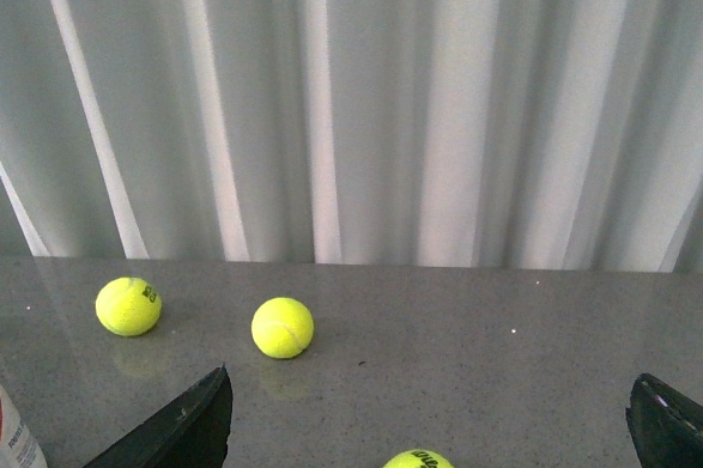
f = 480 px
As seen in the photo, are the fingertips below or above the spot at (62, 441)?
above
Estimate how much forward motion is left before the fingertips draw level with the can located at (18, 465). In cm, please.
15.9 cm
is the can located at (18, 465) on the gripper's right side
no
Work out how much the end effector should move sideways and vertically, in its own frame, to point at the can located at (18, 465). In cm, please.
28.1 cm to the left, 22.9 cm down
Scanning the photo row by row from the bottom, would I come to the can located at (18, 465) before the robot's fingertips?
yes
